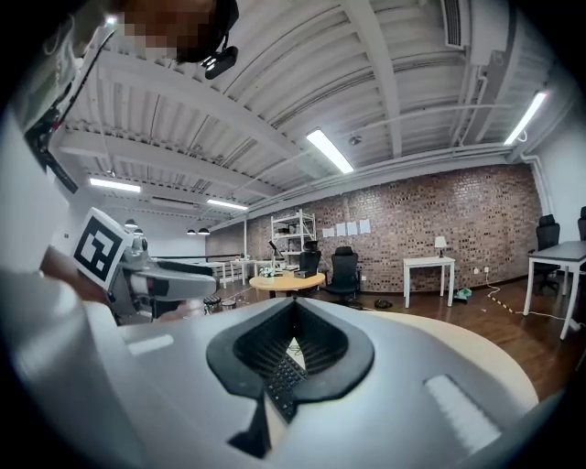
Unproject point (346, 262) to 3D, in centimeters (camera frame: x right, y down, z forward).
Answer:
(90.5, 61.7, 239.3)

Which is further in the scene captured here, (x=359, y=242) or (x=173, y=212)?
(x=173, y=212)

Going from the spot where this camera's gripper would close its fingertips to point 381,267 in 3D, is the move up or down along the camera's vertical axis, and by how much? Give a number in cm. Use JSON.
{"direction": "down", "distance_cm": 73.0}

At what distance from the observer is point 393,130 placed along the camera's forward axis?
1476 mm

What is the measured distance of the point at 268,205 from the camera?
454.0 cm

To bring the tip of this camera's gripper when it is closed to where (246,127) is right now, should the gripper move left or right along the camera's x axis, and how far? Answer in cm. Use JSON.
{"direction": "left", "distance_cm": 63.5}

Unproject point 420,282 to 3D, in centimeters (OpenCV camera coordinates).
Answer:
(234.7, 102.5, 198.8)

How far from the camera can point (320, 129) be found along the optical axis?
1.30 meters

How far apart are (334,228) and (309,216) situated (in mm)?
695

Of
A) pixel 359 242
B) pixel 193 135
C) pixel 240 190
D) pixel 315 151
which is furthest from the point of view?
pixel 240 190

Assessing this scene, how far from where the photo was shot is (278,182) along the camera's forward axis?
12.285 feet

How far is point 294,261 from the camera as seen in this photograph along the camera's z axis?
3.83 m

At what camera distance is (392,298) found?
2.16 metres

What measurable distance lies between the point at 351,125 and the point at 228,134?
1963 millimetres

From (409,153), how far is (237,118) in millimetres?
3242

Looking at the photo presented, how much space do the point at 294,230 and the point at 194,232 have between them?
421.7 cm

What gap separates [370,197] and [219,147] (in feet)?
10.38

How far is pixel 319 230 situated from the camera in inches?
135.75

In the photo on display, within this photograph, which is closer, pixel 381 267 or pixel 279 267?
pixel 381 267

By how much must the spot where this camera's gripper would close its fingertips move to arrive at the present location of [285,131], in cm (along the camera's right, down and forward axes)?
(-18.2, -161.2, 183.0)

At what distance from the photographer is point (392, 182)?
8.081 feet

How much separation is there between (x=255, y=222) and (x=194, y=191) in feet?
7.55

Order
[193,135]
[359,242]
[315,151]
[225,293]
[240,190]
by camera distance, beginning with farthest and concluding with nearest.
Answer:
[240,190]
[225,293]
[359,242]
[315,151]
[193,135]

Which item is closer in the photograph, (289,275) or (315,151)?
(289,275)

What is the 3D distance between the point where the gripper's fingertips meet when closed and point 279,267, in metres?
3.53

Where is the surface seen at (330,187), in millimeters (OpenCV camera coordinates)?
(834, -1015, 3248)

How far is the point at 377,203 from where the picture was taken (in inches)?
103.80
